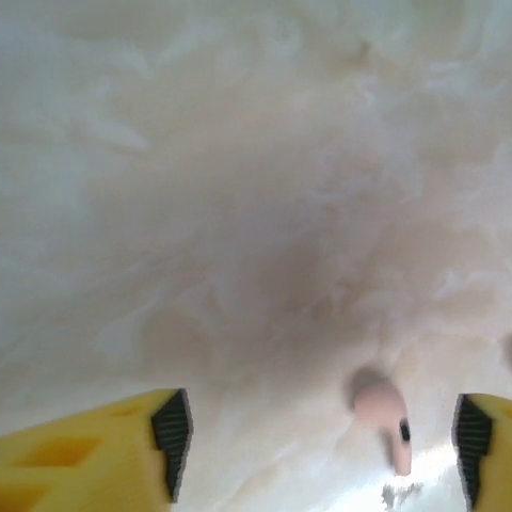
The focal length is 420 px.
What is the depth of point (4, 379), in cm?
12.2
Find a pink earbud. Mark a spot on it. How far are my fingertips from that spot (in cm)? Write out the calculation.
Where the fingertips would meet: at (322, 412), depth: about 9.4 cm
Pink earbud: at (380, 402), depth: about 14.1 cm
Forward = object depth - fingertip depth = 14.1 - 9.4 = 4.7 cm
Right of the fingertips: about 2.0 cm
Down from the fingertips: about 1.4 cm
Distance = sqrt(forward^2 + right^2 + down^2) = sqrt(4.7^2 + 2.0^2 + 1.4^2) = 5.3 cm
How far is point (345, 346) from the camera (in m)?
0.14
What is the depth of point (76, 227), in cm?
12.9
